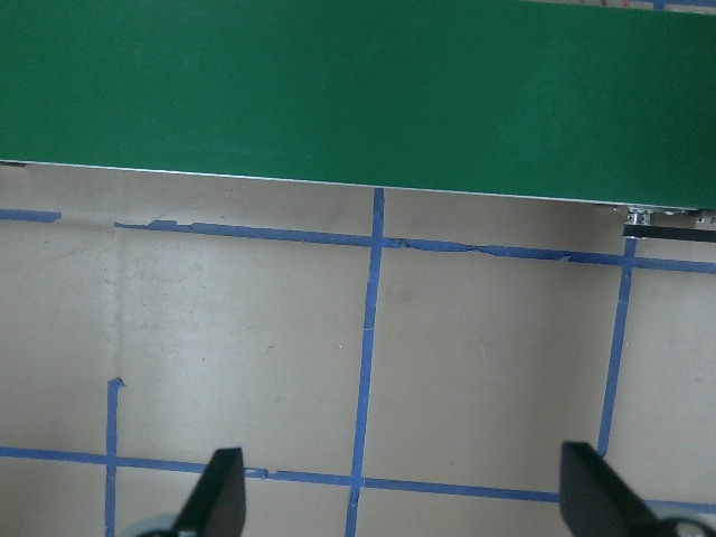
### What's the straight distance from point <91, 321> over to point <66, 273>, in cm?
~5 cm

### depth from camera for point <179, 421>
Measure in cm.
~52 cm

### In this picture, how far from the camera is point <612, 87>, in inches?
~16 in

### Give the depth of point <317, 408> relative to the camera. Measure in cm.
~52 cm

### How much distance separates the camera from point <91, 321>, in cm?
~51 cm

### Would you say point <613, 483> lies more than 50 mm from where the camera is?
yep

